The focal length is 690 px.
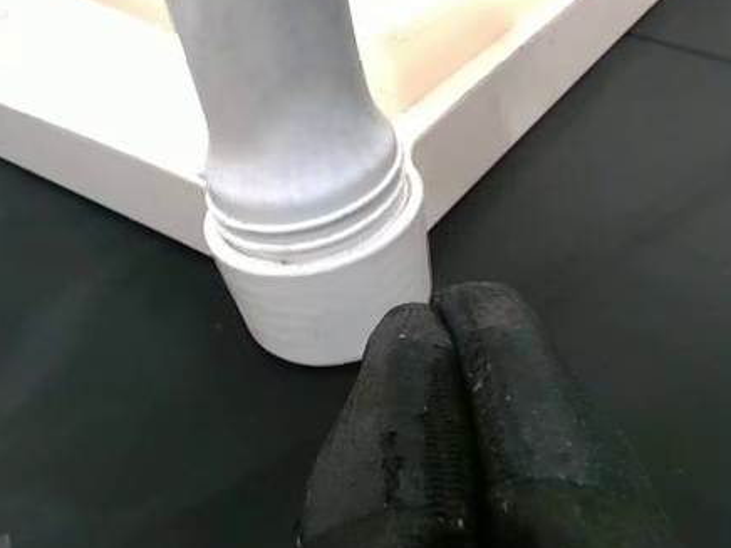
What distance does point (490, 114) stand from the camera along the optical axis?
0.206 metres

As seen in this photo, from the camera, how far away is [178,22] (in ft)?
0.405

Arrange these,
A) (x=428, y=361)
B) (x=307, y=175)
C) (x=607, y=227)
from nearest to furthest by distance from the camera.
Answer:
(x=428, y=361)
(x=307, y=175)
(x=607, y=227)

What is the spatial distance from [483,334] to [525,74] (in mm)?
163

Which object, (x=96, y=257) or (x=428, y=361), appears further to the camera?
(x=96, y=257)

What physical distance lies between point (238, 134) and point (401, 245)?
4.1 centimetres

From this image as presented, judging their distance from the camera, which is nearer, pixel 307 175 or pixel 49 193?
pixel 307 175

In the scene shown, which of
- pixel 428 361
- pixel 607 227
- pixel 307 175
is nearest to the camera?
pixel 428 361

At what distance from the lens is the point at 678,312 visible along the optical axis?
17.3 centimetres

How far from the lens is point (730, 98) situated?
0.802ft

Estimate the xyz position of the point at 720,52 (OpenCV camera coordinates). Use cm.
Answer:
(14.7, -9.2, 27.1)

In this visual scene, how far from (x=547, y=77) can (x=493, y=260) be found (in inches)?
3.01

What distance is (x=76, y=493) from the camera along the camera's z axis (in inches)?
6.46

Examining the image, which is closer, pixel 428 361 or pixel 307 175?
pixel 428 361

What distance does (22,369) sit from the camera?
0.646 feet

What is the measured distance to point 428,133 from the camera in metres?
0.180

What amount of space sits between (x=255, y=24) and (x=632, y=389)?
0.378 ft

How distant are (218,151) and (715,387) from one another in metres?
0.124

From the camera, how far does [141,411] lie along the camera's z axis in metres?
0.181

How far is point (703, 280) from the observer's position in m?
0.180

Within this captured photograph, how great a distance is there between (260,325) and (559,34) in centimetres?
14.4

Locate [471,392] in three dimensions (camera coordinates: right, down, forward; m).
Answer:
(0.011, 0.012, 0.070)

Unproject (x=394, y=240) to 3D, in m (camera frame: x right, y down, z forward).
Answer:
(0.006, -0.007, 0.145)
